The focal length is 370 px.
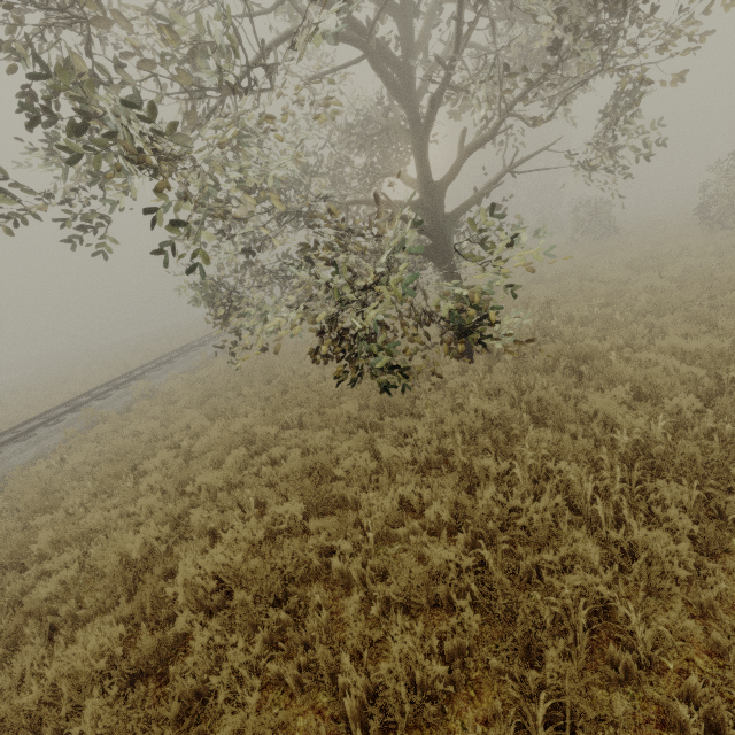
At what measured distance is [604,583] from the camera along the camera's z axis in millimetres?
3320

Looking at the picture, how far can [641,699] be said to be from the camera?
2852mm

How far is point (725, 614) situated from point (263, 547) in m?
4.74

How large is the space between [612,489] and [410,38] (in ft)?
30.9

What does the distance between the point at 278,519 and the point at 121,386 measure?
47.1 ft

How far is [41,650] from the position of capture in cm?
416

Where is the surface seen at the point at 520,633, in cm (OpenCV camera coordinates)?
(132, 228, 316)

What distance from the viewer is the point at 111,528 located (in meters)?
6.34

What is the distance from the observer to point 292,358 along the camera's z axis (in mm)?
14344

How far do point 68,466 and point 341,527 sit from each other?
8.76m

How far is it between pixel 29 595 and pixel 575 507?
7.52 meters

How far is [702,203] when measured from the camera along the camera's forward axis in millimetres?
17500

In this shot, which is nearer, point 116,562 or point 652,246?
point 116,562

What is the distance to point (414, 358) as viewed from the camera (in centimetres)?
1081

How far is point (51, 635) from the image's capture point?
4.88 metres

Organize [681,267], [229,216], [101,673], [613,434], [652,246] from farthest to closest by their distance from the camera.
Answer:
[652,246]
[681,267]
[229,216]
[613,434]
[101,673]

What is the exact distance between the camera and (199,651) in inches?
144

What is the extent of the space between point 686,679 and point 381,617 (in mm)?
2557

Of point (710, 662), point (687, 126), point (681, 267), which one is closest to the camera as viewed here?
point (710, 662)

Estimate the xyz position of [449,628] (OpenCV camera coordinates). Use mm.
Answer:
(766, 2437, 3428)

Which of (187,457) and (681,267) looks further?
(681,267)

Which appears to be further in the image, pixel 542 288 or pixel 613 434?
pixel 542 288

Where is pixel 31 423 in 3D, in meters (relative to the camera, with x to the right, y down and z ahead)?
(-12.99, 2.15, 14.21)
